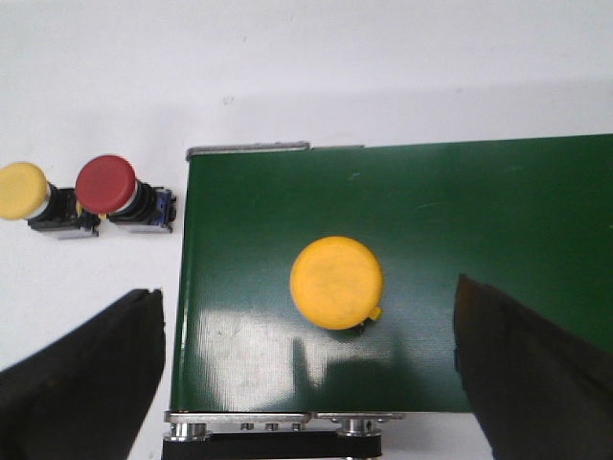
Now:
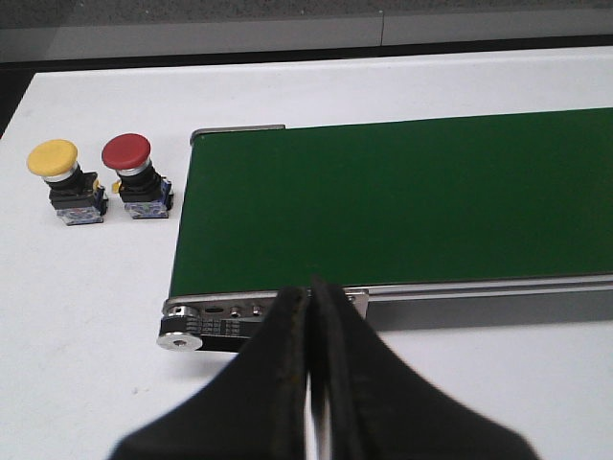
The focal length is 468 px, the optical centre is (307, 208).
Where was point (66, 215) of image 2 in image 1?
[53, 235]
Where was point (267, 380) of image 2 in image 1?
on the gripper
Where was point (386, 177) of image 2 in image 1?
[441, 240]
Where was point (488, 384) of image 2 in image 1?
out of view
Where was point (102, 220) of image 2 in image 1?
[96, 235]
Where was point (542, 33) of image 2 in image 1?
out of view
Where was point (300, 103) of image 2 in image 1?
[331, 55]
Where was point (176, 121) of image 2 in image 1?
[173, 82]
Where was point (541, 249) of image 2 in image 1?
out of view
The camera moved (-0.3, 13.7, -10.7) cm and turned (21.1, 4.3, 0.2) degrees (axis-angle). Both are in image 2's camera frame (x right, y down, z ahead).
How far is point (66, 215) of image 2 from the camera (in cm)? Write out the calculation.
Same point in image 1: (53, 235)
Lens distortion: small
Corrected for the turn = (53, 235) rotated by (-21.1, -4.3, -0.2) degrees = (-23, 428)
Disparity in y = 428 − 215 = 213 px
Pixels from centre = 428 − 208 = 220 px
Depth = (focal length × move down − pixels from centre × move ahead) ÷ disparity = (468 × 13.7 − 220 × (-10.7)) ÷ 213 = (6411.6 − (-2354)) ÷ 213 = 8765.6 ÷ 213 = 41.2 cm
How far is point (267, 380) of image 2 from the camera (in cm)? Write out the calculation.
Same point in image 1: it moves with the camera, so can't triangulate
Estimated depth ≈ 7.2 cm
